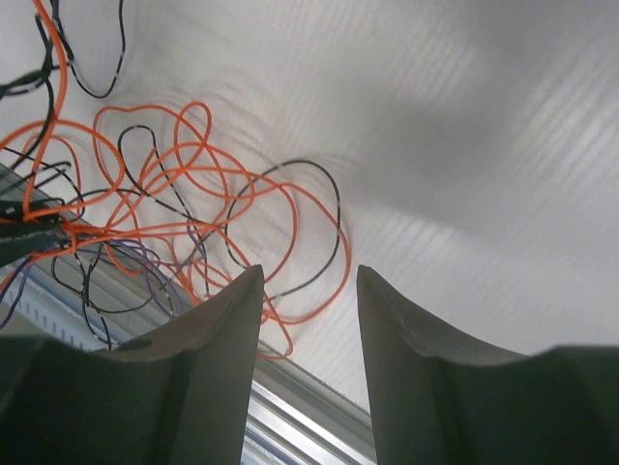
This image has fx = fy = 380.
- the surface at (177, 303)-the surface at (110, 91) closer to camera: surface at (110, 91)
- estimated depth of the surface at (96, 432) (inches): 1.7
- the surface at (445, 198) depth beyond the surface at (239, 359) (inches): 2.7
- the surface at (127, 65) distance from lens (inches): 8.3
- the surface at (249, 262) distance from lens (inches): 9.3
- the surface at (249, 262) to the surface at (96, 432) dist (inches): 7.6
